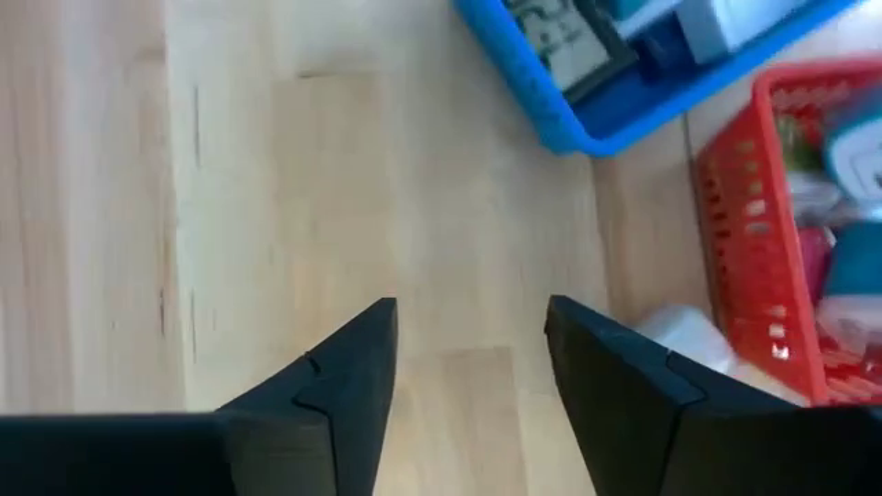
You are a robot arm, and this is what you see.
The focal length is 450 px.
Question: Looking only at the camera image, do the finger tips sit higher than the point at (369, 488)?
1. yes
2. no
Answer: 1.

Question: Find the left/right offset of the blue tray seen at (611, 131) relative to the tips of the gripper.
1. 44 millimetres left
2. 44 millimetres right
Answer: 2.

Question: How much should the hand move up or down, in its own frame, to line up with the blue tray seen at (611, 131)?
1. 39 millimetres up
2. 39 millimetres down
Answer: 1.

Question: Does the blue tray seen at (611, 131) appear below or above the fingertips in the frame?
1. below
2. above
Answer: 2.

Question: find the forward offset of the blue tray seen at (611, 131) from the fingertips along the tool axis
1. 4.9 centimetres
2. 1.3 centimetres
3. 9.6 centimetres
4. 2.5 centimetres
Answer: 1.

